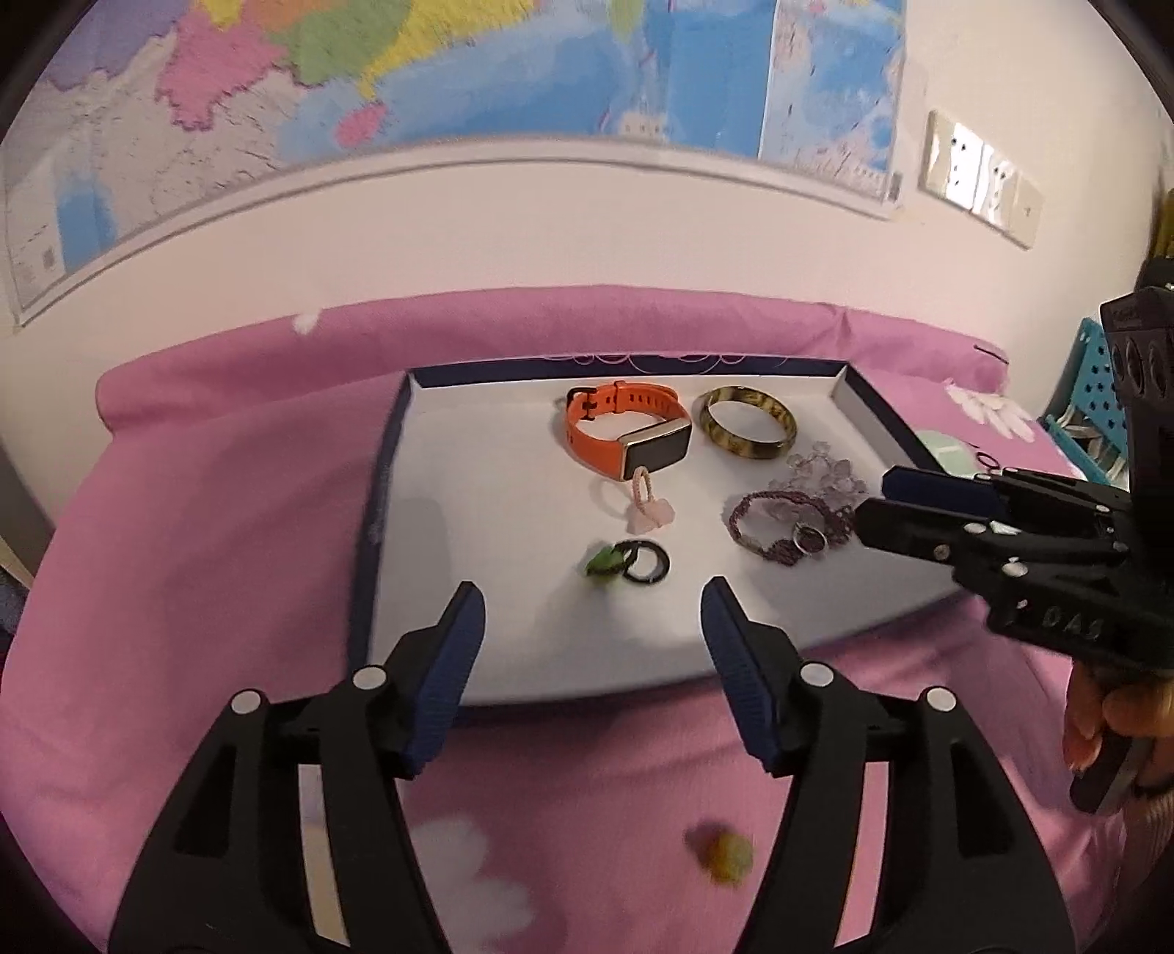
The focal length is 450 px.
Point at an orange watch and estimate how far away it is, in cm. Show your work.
Position in the image: (658, 445)
Endpoints: (566, 439), (689, 419)
Apparent size = sqrt((689 - 566)^2 + (439 - 419)^2) = 125 px
Physical size: about 6.2 cm
Depth = focal length * physical size / apparent size = 450 * 6.2 / 125 = 22.3 cm
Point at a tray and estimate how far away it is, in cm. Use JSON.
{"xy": [478, 488], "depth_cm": 21.3}
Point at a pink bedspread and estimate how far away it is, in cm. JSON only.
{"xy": [580, 849], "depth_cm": 10.6}
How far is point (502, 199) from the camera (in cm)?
26.0
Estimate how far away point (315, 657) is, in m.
0.14
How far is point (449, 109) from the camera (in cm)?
20.8
